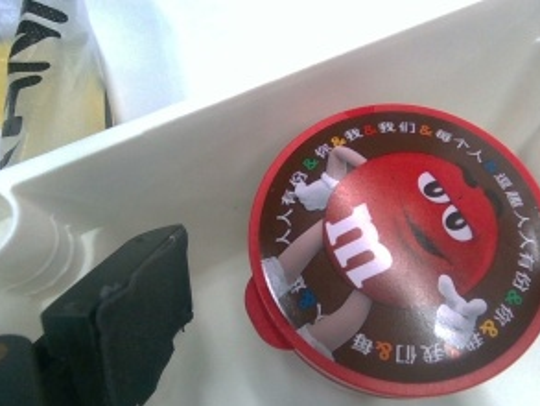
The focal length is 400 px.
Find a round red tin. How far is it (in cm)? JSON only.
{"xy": [404, 250], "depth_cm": 7.9}
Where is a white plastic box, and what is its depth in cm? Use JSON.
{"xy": [163, 130], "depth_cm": 8.8}
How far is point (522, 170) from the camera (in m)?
0.088
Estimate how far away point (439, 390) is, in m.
0.071
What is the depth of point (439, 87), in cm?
12.8
